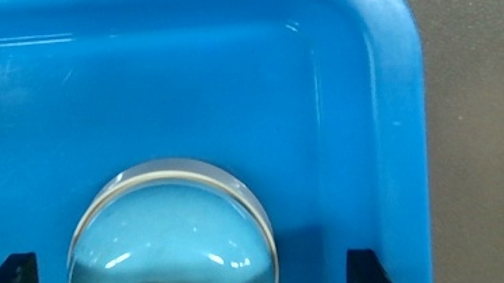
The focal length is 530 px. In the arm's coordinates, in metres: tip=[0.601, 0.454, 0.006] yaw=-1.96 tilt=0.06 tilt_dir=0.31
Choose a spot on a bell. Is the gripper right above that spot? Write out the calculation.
Bell: pixel (172, 272)
Going straight down, the gripper lands at: (192, 260)
Offset right in the image ≈ -0.002 m
Offset up in the image ≈ 0.010 m (measured in the arm's xy plane; from this camera angle, the point appears below the landing spot)
Image right, in the arm's axes = (cos(yaw), sin(yaw)) = (cos(-1.96), sin(-1.96)) = (-0.379, -0.925)
Image up, in the arm's axes = (-sin(yaw), cos(yaw)) = (0.925, -0.379)
Move = offset right * image right + offset up * image up = -0.002 * (-0.379, -0.925) + 0.010 * (0.925, -0.379) = (0.010, -0.002) m
Goal = tip + move = (0.601, 0.454) + (0.010, -0.002) = (0.611, 0.452) m
Distance to move = sqrt(0.010^2 + (-0.002)^2) = 0.010 m
Lined up (within 0.02 m)? 0.010 < 0.02, so yes
